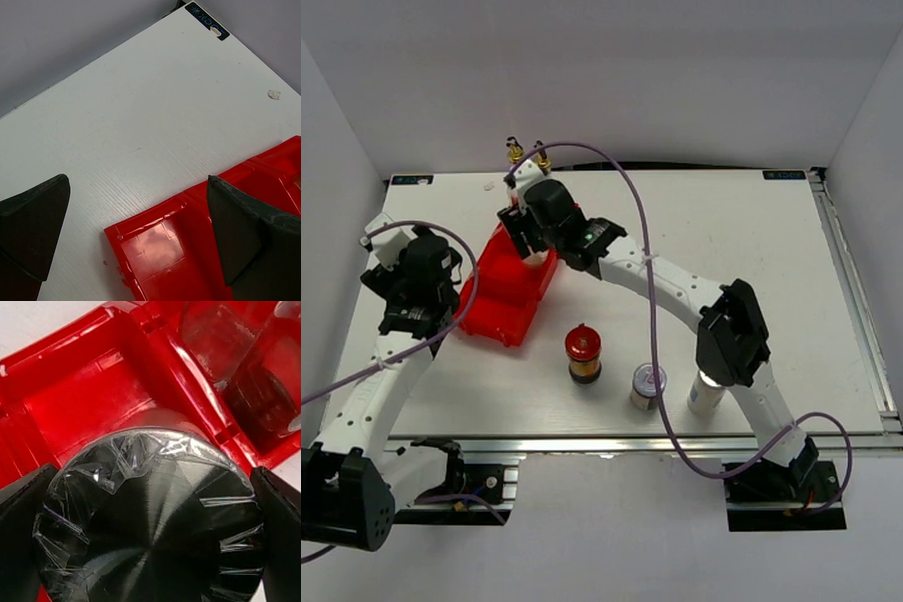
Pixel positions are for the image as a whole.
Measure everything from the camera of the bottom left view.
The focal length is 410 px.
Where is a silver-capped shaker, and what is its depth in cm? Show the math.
Location: (152, 554)
Edge pixels: (38, 559), (262, 522)
Size in the image = sqrt((262 - 38)^2 + (559 - 522)^2) = 227 px
Physical size: about 6.1 cm
Depth = focal length * physical size / size in the image = 410 * 6.1 / 227 = 11.0 cm
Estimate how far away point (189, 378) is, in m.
0.267
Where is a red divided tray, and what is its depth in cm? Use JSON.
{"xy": [79, 373], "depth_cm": 33.7}
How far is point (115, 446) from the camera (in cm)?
10.8
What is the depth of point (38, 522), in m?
0.111
